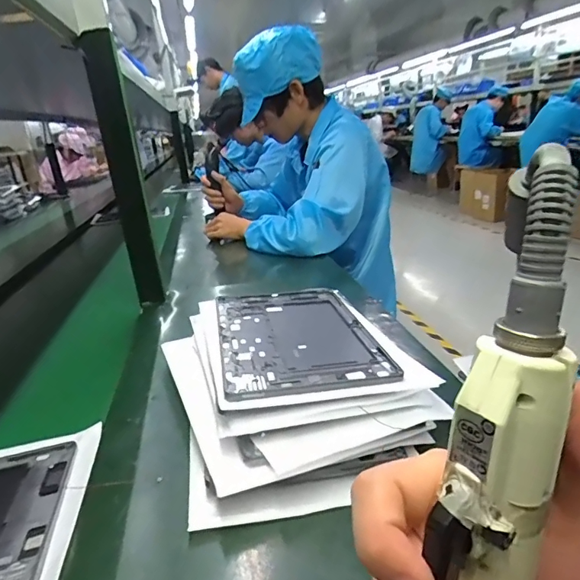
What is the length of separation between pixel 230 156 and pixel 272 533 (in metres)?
2.346

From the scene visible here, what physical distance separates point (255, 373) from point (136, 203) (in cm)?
40.5

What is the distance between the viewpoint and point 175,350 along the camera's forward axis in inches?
21.53

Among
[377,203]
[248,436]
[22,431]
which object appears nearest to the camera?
[248,436]

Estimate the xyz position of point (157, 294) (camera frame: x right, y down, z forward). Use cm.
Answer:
(-22.6, 0.8, 75.1)

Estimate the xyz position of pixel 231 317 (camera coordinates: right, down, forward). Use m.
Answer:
(-0.074, 0.035, 0.558)

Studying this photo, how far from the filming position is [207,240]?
3.787 feet

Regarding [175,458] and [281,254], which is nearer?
[175,458]

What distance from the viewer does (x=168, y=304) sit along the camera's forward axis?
0.753 meters

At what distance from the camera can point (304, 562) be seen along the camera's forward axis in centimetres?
30.1

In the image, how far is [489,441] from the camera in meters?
0.139

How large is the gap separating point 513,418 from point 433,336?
1935 millimetres

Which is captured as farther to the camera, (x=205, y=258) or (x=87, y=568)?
(x=205, y=258)

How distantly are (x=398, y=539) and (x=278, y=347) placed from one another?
33.2 centimetres

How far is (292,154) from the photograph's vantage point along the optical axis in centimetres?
117.6

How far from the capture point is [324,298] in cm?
62.0

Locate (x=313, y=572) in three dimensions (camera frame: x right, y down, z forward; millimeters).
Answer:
(16, 190, 296)

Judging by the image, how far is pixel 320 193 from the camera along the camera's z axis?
3.250ft

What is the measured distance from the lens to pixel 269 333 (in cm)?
51.3

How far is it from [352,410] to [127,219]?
1.633 feet

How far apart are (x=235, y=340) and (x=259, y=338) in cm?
2.8

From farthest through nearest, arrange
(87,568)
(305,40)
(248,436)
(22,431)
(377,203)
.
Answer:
(377,203), (305,40), (22,431), (248,436), (87,568)

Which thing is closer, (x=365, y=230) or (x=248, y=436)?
(x=248, y=436)
